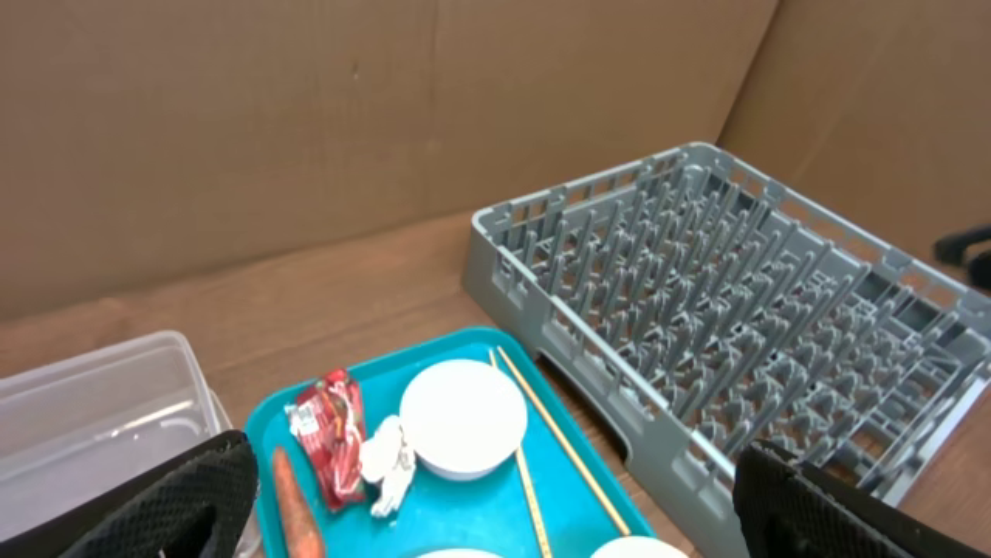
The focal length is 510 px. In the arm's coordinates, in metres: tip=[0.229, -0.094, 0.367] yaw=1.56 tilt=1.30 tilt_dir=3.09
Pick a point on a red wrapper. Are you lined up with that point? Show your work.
Red wrapper: pixel (325, 413)
Going straight down, the gripper lands: below the image
Offset right in the image ≈ -0.124 m
Offset up in the image ≈ 0.235 m
Image right, in the arm's axes = (cos(yaw), sin(yaw)) = (cos(1.56), sin(1.56)) = (0.011, 1.000)
Image up, in the arm's axes = (-sin(yaw), cos(yaw)) = (-1.000, 0.011)
Move = offset right * image right + offset up * image up = -0.124 * (0.011, 1.000) + 0.235 * (-1.000, 0.011) = (-0.236, -0.121) m
Goal = tip + move = (0.229, -0.094) + (-0.236, -0.121) = (-0.007, -0.215) m
Length of the move = sqrt((-0.236)^2 + (-0.121)^2) = 0.265 m
Lined up (within 0.02 m)? 0.265 >= 0.02, so no
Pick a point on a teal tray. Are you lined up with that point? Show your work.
Teal tray: pixel (456, 513)
Going straight down, the gripper lands: below the image
Offset right in the image ≈ 0.012 m
Offset up in the image ≈ 0.148 m
Image right, in the arm's axes = (cos(yaw), sin(yaw)) = (cos(1.56), sin(1.56)) = (0.011, 1.000)
Image up, in the arm's axes = (-sin(yaw), cos(yaw)) = (-1.000, 0.011)
Move = offset right * image right + offset up * image up = 0.012 * (0.011, 1.000) + 0.148 * (-1.000, 0.011) = (-0.148, 0.014) m
Goal = tip + move = (0.229, -0.094) + (-0.148, 0.014) = (0.081, -0.080) m
Length of the move = sqrt((-0.148)^2 + 0.014^2) = 0.149 m
Lined up (within 0.02 m)? 0.149 >= 0.02, so no
